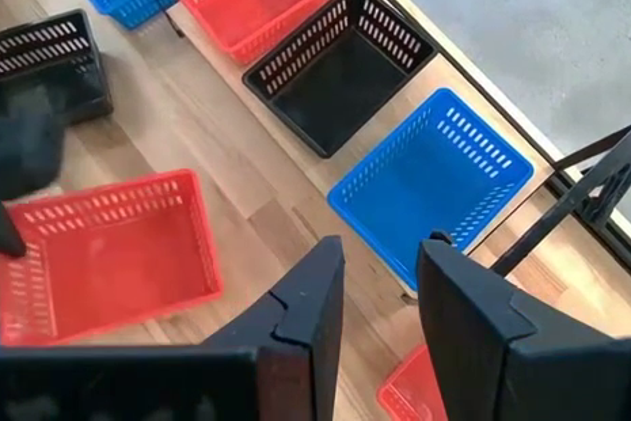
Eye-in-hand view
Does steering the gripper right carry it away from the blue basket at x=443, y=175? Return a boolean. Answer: false
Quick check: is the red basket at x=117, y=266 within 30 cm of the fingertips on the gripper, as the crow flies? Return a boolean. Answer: false
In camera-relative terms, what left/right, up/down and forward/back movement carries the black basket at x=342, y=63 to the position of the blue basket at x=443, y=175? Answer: right 10.1 cm, down 12.0 cm, back 2.4 cm
